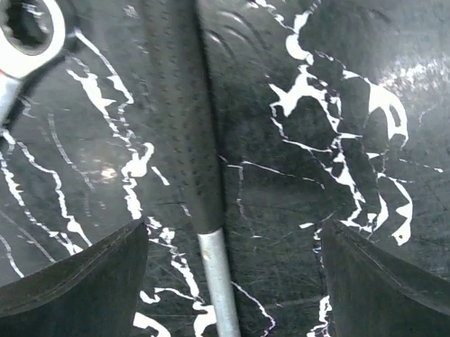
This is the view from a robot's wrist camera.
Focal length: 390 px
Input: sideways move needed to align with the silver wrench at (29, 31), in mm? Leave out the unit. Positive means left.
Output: +88
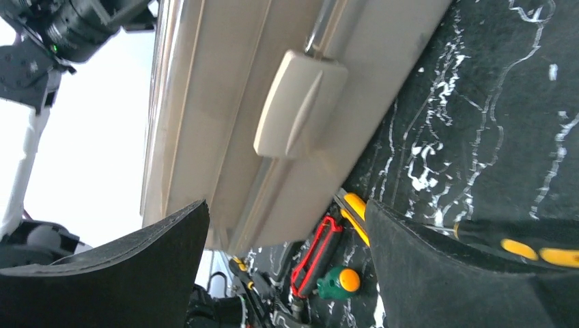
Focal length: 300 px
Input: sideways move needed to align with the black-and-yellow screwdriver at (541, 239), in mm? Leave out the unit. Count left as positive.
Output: -140
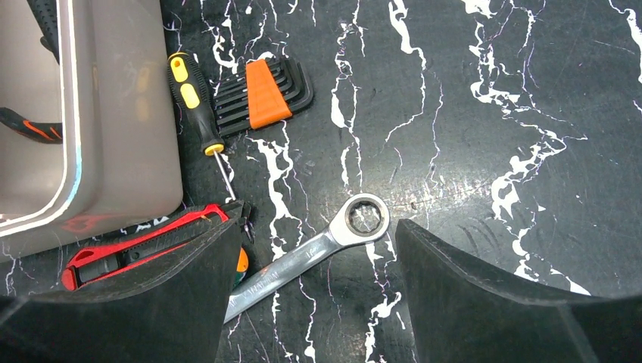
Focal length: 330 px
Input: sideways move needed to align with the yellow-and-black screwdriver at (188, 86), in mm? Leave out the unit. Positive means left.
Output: +96
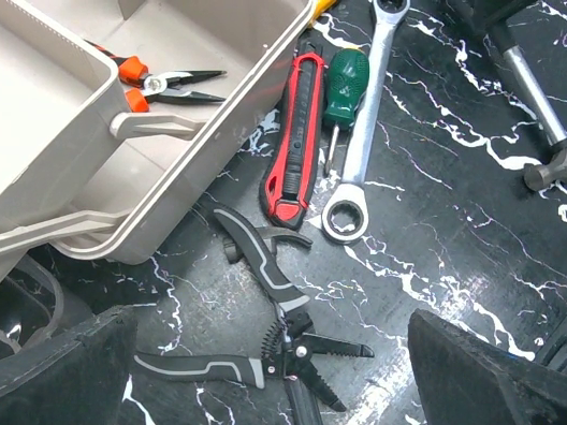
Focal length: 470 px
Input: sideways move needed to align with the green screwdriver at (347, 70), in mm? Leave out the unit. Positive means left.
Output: -56
